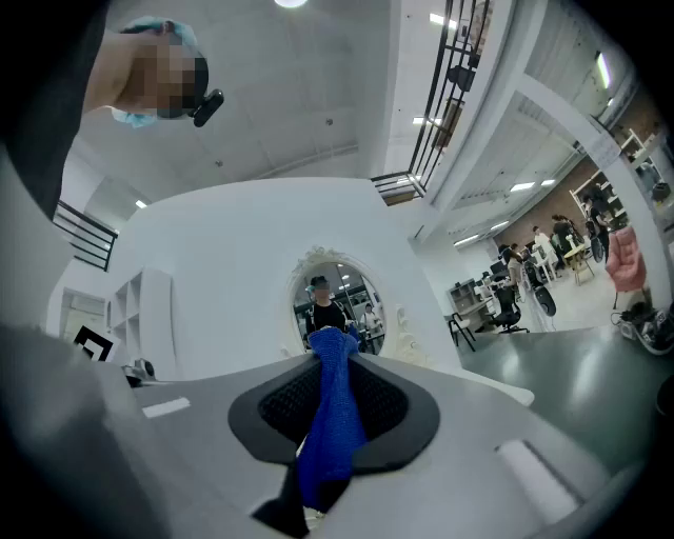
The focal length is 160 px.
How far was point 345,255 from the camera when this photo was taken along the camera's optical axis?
801 mm

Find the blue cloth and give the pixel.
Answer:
(329, 425)

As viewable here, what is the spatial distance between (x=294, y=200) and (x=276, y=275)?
536 mm

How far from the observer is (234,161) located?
10.957ft

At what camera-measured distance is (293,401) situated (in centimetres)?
6.7

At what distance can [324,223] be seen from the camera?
0.92 meters

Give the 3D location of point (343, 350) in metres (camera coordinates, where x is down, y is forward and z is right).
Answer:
(0.051, 0.098, 0.005)

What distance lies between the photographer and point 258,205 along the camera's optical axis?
1037 millimetres

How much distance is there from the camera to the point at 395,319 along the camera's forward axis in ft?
2.28

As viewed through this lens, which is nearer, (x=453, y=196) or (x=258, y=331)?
(x=258, y=331)

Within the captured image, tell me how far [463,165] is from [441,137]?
2.669 ft

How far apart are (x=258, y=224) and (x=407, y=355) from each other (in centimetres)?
113.1

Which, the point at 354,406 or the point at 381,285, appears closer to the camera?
the point at 354,406

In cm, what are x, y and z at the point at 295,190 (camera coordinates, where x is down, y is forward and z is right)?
(-58.8, 104.9, -29.4)

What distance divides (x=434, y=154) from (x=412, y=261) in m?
3.05

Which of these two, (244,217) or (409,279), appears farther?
(244,217)

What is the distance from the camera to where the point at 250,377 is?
6.4 cm

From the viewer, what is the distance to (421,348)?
2.089 feet
